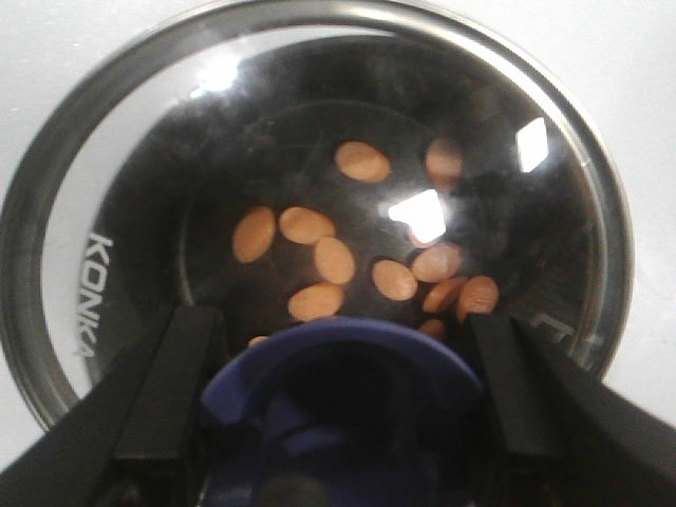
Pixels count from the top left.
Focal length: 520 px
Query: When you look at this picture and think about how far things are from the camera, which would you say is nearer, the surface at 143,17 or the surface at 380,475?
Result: surface at 380,475
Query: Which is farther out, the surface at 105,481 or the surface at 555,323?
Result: surface at 555,323
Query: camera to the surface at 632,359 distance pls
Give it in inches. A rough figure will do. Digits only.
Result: 11
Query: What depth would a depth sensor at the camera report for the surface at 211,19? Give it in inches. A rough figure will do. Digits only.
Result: 6
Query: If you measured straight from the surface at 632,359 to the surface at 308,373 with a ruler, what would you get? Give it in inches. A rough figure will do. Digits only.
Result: 10
